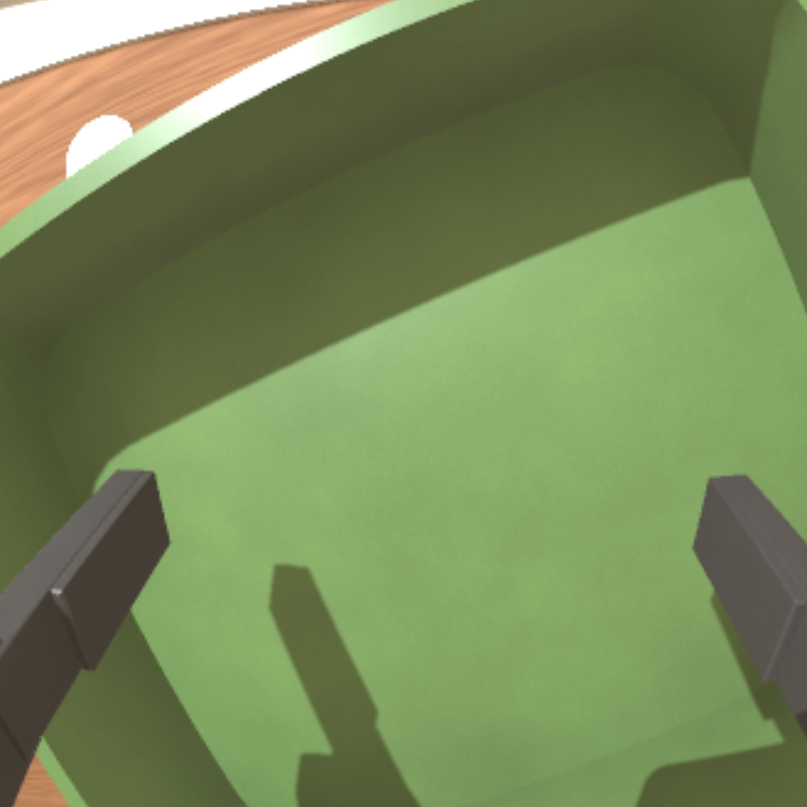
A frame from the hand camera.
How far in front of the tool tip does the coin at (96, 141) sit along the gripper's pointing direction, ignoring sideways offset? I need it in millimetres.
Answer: 72 mm
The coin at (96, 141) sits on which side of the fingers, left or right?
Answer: Left
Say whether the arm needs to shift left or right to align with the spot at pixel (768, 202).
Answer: Right
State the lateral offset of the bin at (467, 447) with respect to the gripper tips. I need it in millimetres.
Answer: Right 8 mm
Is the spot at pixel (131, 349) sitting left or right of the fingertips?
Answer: Left
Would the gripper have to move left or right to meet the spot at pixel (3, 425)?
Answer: Left
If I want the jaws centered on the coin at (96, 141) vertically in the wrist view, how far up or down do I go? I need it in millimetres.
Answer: Up 73 mm
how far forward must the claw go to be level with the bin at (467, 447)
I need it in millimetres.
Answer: 39 mm
